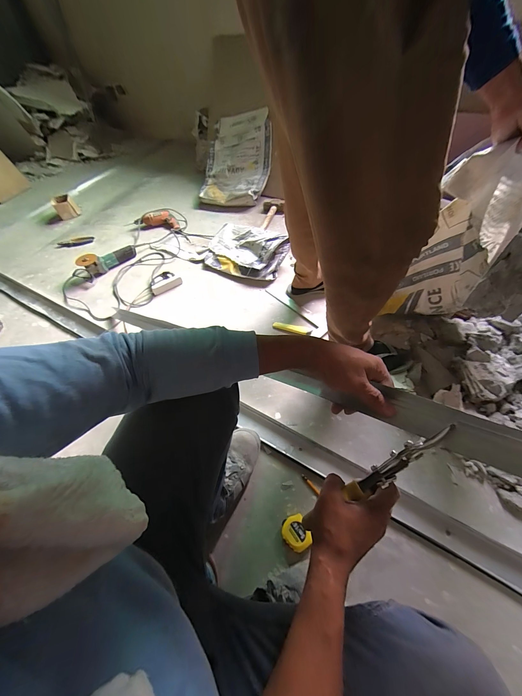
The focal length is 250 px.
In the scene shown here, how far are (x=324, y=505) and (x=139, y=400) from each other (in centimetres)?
27.4

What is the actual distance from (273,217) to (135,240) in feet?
2.84

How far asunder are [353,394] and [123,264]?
1.40 metres

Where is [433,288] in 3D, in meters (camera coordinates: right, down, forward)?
(0.529, -0.183, 0.767)

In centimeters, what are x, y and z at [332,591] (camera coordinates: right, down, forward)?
(7.8, 26.3, 27.0)

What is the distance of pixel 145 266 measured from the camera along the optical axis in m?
1.34

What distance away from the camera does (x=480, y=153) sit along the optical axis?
1.746 feet

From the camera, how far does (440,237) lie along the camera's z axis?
70.8cm

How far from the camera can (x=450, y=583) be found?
56.6 cm

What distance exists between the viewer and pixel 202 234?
4.848ft

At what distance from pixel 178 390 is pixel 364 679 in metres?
0.37

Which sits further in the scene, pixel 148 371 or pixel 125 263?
pixel 125 263

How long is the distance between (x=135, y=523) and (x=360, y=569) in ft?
2.08

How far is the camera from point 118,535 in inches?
8.12

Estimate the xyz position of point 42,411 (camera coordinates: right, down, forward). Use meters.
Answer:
(-0.195, 0.057, 0.223)

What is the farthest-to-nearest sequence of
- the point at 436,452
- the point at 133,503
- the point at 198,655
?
the point at 436,452 > the point at 198,655 > the point at 133,503

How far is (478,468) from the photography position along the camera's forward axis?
67.5 centimetres

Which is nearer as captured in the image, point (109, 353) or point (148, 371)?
point (109, 353)

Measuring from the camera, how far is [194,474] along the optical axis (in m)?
0.37

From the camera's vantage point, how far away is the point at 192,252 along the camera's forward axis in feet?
4.42

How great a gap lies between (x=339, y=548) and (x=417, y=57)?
53.8cm

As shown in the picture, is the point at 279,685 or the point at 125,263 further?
the point at 125,263

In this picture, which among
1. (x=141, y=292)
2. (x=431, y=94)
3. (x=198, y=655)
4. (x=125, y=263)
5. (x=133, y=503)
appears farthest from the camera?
(x=125, y=263)
